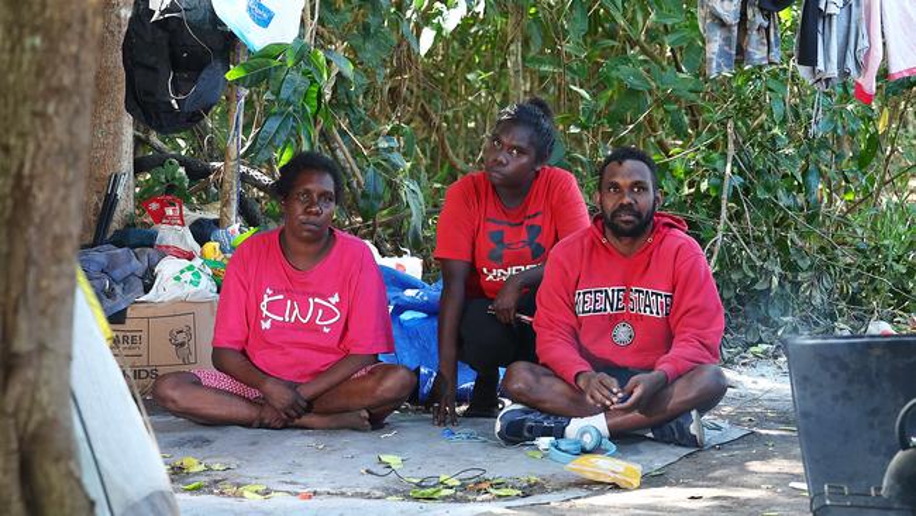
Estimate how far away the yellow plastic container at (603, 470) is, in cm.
882.6
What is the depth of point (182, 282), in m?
11.59
